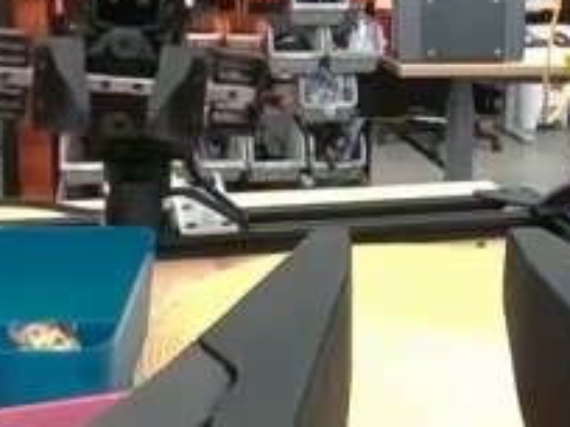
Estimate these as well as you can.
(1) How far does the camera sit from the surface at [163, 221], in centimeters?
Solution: Approx. 77.5 cm.
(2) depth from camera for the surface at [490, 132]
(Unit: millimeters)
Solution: Approx. 3649 mm.
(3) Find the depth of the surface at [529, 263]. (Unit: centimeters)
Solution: Approx. 9.4 cm.
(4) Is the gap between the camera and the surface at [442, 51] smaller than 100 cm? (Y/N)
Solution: N.
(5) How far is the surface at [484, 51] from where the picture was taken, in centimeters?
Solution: Approx. 239.0 cm.
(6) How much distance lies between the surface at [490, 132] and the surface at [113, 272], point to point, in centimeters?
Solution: Approx. 318.9 cm.
